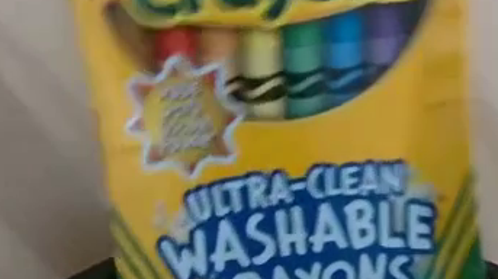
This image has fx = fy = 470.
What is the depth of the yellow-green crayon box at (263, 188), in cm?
8.3
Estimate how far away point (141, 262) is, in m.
0.081
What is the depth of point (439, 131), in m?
0.083
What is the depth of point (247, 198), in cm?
8.2
